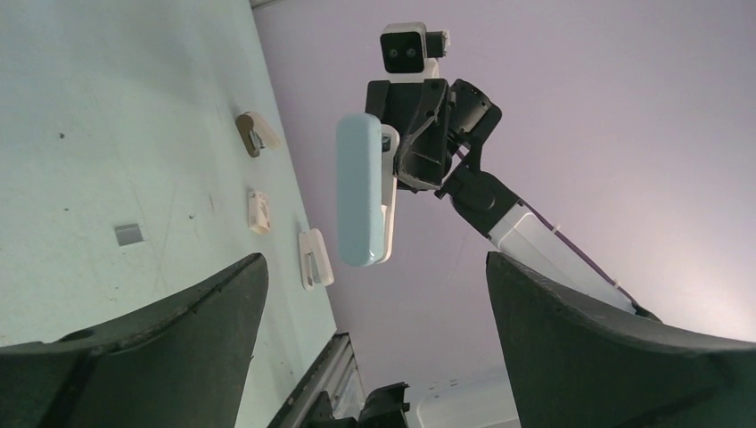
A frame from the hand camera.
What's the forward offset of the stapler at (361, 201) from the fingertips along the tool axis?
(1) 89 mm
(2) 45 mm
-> 1
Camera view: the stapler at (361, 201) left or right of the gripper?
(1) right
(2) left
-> 2
